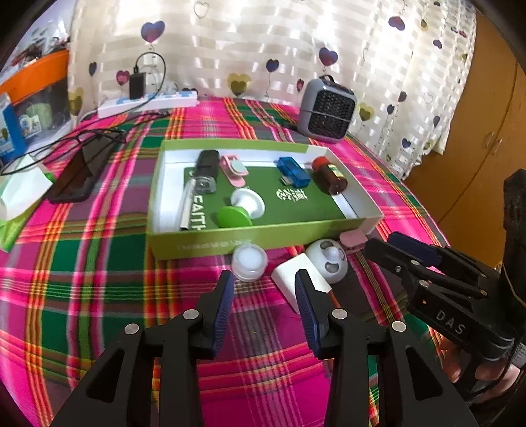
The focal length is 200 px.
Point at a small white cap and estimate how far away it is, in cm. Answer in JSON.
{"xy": [249, 262], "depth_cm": 15.1}
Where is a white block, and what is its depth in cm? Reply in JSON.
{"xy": [287, 275], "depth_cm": 14.9}
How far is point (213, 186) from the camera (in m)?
0.203
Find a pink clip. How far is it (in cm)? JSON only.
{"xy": [353, 237], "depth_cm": 18.9}
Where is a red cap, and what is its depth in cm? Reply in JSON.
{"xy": [319, 162], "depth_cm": 26.5}
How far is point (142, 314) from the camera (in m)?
0.118
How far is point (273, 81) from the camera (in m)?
0.486
